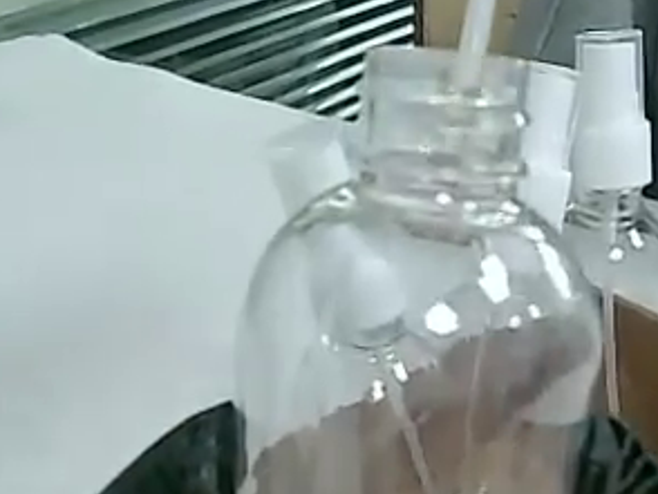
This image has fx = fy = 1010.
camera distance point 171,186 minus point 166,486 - 453 mm.
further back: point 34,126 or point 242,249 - Point 34,126.
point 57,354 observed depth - 421 mm.
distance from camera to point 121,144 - 620 mm.
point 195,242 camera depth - 508 mm.
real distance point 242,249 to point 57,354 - 113 mm.
